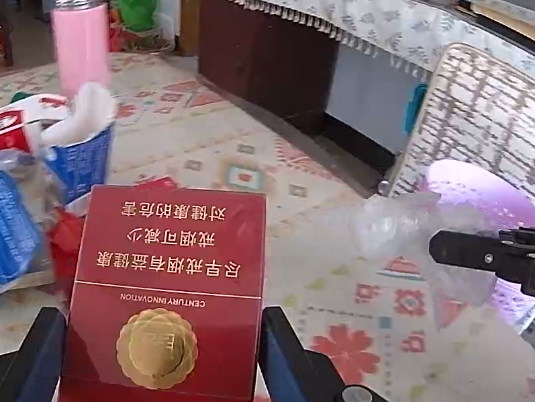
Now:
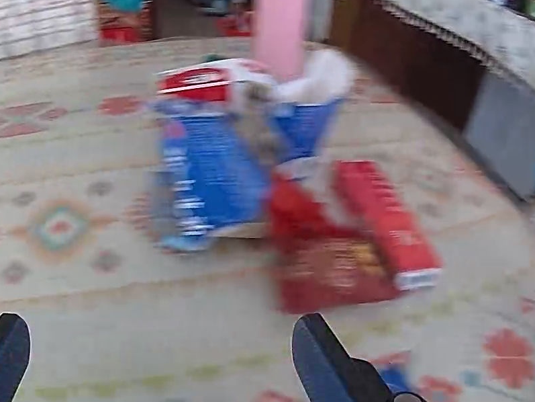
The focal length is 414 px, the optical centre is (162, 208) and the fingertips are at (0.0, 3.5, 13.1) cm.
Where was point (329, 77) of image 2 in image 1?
[95, 109]
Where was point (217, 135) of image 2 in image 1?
out of view
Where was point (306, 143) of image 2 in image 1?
[85, 179]
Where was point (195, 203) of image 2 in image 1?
out of view
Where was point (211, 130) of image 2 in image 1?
out of view
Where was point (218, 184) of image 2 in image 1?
out of view
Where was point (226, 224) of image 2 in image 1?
[3, 281]
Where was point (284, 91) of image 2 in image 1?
[49, 135]
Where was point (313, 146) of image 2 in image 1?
[99, 177]
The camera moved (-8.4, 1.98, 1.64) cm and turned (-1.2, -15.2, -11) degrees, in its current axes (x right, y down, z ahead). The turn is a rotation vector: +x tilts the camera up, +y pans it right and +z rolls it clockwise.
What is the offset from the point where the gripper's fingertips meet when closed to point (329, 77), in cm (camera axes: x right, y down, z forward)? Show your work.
Match in image 1: (95, 109)
Lens distortion: too large to triangulate
Depth by eye ≈ 29.7 cm
Right of the camera ≈ 13.3 cm
Down from the camera ≈ -10.4 cm
Offset = (right, down, depth) - fingertips = (13.3, -10.4, 29.7) - (0.0, 3.5, 13.1) = (13.3, -13.9, 16.6) cm
Between the fingers? no
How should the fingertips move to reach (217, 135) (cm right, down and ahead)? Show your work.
Match in image 1: out of view, so can't triangulate
Depth by eye ≈ 31.2 cm
Right of the camera = (x - centre x) × depth / focal length = (217 - 162) × 31.2 / 414 = 4.1 cm
Down from the camera = (y - centre y) × depth / focal length = (135 - 208) × 31.2 / 414 = -5.5 cm
Offset = (right, down, depth) - fingertips = (4.1, -5.5, 31.2) - (0.0, 3.5, 13.1) = (4.1, -9.0, 18.1) cm
Between the fingers? no
